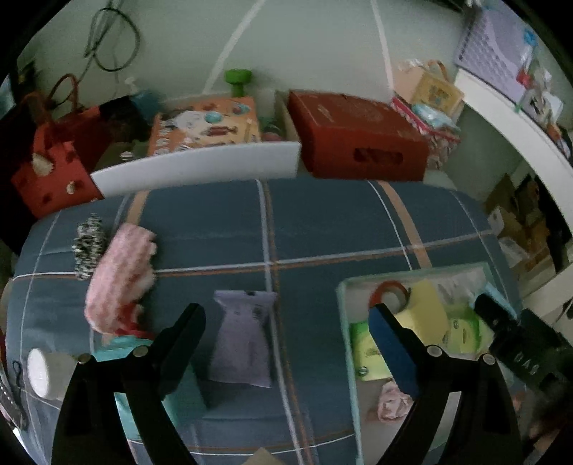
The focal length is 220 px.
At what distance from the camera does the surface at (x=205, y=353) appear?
19.9 cm
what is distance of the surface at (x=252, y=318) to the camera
19.8 cm
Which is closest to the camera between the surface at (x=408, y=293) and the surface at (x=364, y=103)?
the surface at (x=408, y=293)
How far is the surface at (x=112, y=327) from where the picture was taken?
16.8 cm
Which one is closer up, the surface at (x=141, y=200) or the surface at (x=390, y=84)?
the surface at (x=141, y=200)
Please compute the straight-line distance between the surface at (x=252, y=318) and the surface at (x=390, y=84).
75.5 cm
